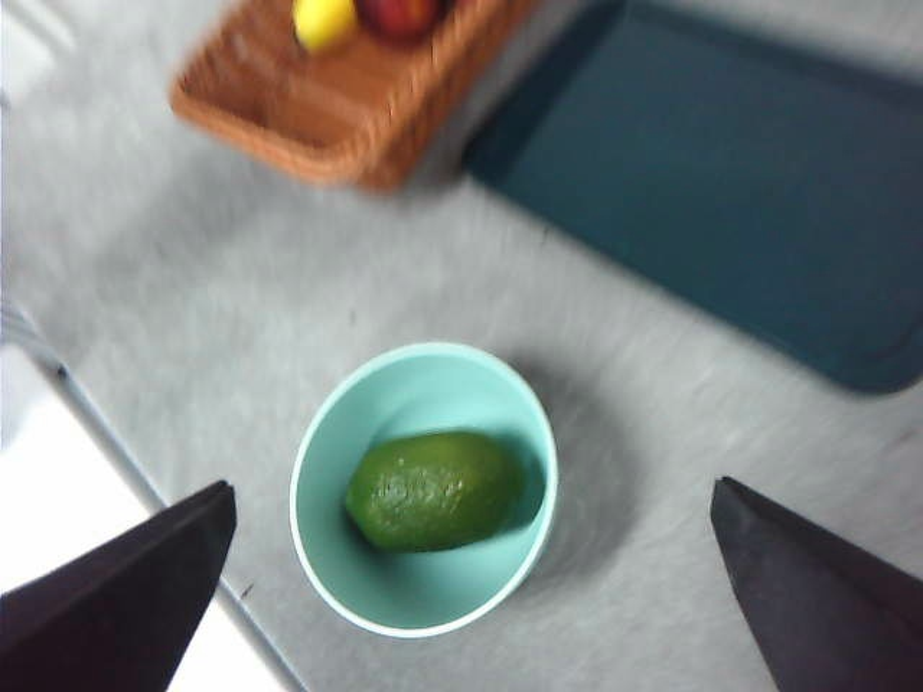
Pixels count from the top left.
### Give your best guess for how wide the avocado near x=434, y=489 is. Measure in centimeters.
5cm

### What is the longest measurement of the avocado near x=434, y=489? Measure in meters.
0.08m

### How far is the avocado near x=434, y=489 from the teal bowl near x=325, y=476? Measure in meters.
0.06m

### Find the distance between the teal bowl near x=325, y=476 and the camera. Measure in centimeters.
29cm

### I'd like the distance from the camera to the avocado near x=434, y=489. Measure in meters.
0.27m

